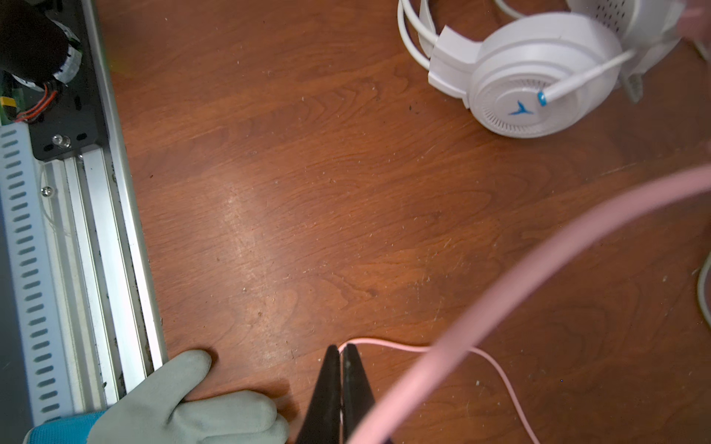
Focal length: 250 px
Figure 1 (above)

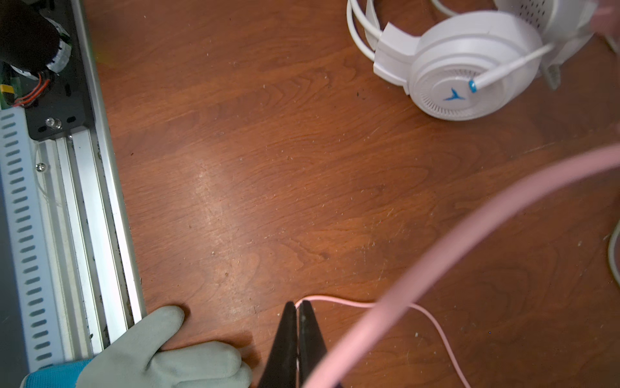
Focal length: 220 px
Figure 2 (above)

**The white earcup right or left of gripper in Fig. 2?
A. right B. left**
A

